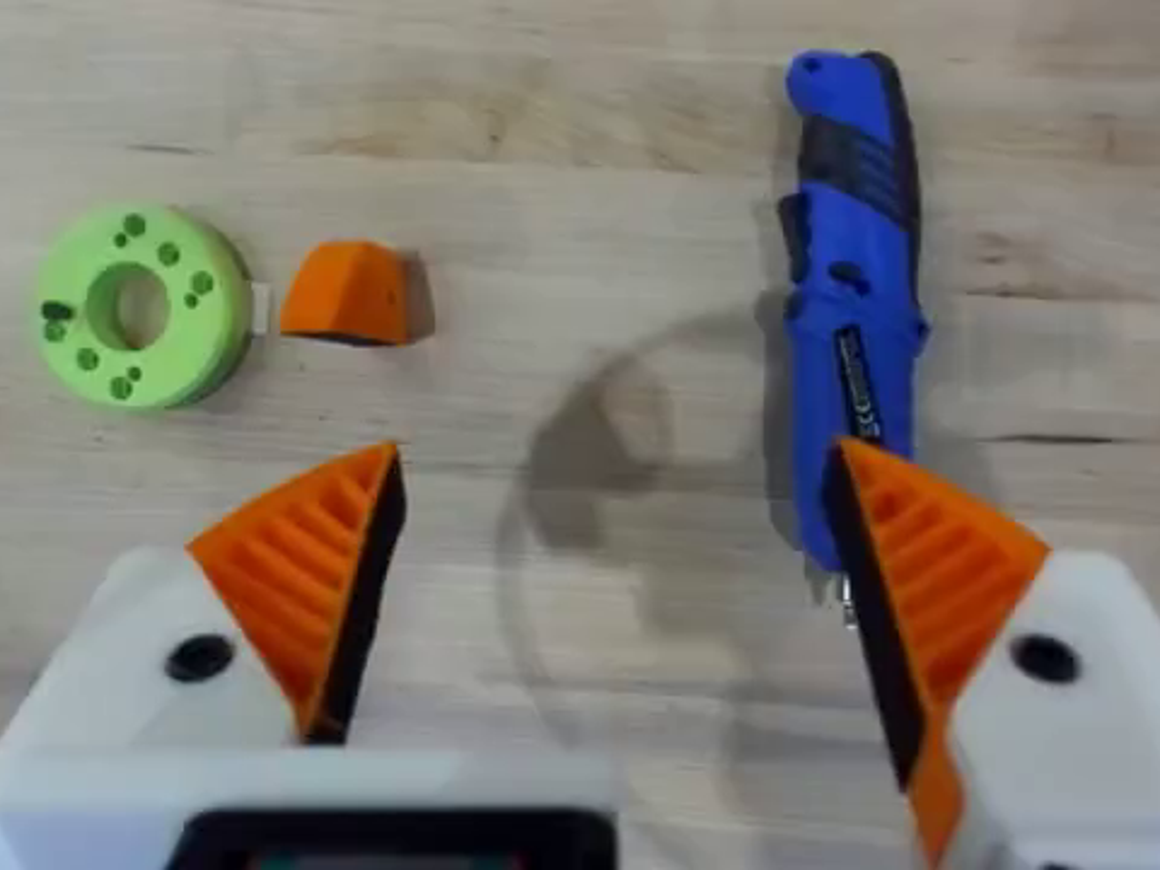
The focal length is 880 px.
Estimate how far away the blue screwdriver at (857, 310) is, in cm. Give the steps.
Actual size ~ 5.0 cm
Edges: (786, 314), (919, 308)
Size in the image = sqrt((919 - 786)**2 + (314 - 308)**2) = 133 px
Distance = focal length * actual size / size in the image = 880 * 5.0 / 133 = 33.1 cm
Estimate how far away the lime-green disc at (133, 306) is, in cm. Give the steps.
Actual size ~ 8.9 cm
Edges: (37, 306), (250, 306)
Size in the image = 250 - 37 = 213 px
Distance = focal length * actual size / size in the image = 880 * 8.9 / 213 = 36.8 cm
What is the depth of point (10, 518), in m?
0.403
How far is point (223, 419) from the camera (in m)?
0.396
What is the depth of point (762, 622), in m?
0.383
